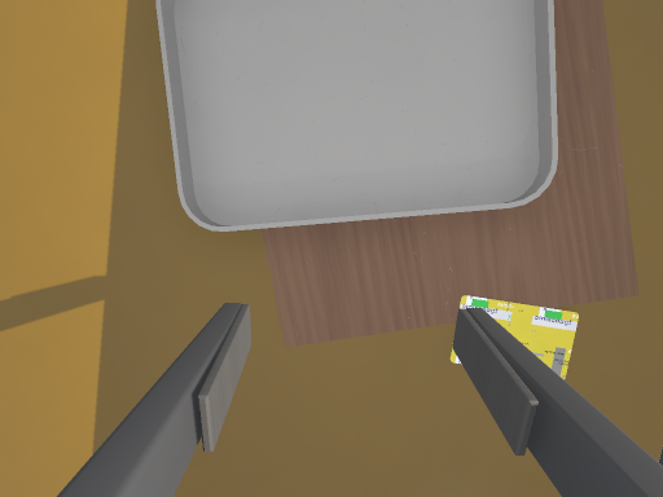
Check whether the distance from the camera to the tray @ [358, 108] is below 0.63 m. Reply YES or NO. YES
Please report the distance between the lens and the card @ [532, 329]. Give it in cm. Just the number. 26.4
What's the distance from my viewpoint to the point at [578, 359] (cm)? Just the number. 26.5
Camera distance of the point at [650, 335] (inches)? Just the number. 10.2
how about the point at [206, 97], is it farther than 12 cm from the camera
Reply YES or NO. YES
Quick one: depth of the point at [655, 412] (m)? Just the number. 0.263
